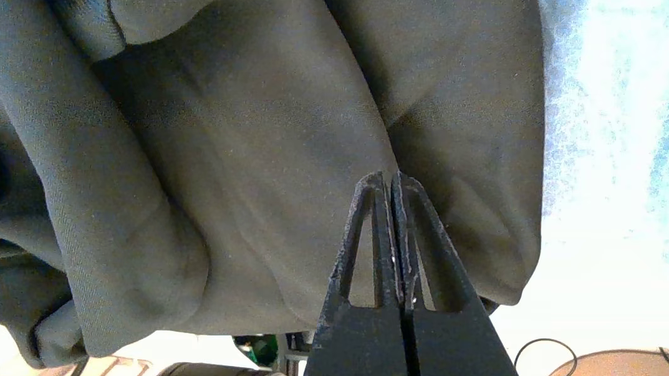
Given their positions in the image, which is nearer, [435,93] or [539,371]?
[435,93]

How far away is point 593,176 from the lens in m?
0.194

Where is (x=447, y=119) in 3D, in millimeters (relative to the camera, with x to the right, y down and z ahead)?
(47, -29, 166)

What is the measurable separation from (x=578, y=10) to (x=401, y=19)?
81mm

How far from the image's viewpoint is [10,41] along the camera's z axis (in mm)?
144

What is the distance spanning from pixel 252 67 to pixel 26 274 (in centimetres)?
18.1

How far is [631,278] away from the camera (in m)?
0.211

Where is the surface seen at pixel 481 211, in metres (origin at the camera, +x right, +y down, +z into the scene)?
(0.067, 0.011, 0.179)

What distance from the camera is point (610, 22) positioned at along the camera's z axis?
0.542 feet

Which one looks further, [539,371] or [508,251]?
[539,371]

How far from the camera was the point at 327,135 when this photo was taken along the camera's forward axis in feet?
0.560

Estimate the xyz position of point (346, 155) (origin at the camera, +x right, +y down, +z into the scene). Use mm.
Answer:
(5, -14, 169)

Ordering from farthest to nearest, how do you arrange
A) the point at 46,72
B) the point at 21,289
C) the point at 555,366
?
1. the point at 555,366
2. the point at 21,289
3. the point at 46,72

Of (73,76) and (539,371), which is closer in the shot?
(73,76)

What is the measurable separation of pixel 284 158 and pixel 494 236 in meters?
0.102

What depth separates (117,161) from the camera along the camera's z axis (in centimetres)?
17.9

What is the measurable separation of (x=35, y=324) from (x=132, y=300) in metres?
0.072

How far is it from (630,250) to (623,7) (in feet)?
0.401

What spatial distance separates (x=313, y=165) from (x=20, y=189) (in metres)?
0.178

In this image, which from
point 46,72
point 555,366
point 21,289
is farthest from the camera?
point 555,366

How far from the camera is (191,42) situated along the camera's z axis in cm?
17.9

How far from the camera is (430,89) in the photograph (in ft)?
0.531

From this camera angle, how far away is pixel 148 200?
194mm
